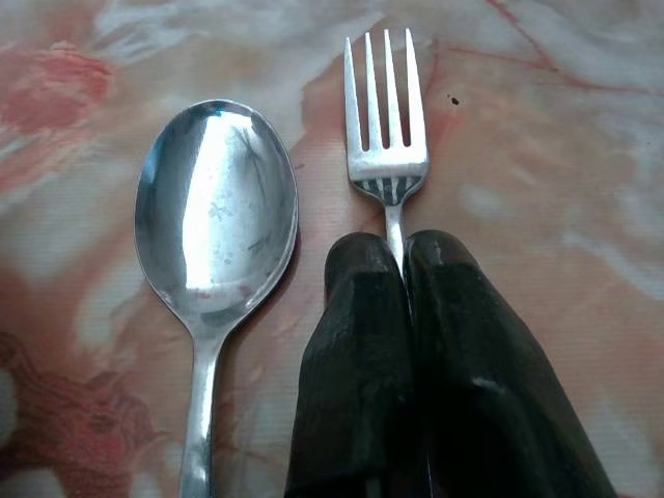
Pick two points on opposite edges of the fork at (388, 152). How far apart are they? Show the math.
Physical size ≈ 2.6 cm
Opposite edges: (346, 156), (426, 149)
Apparent size = √((426 - 346)² + (156 - 149)²) = 80 px
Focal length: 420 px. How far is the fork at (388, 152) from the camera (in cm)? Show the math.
Distance = focal length · physical size / apparent size = 420 · 2.6 / 80 = 13.7 cm
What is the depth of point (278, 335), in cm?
10.2
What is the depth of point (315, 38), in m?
0.156
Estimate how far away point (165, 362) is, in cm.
9.9
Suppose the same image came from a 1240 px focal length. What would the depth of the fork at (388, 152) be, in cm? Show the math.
Distance = focal length · physical size / apparent size = 1240 · 2.6 / 80 = 40.3 cm
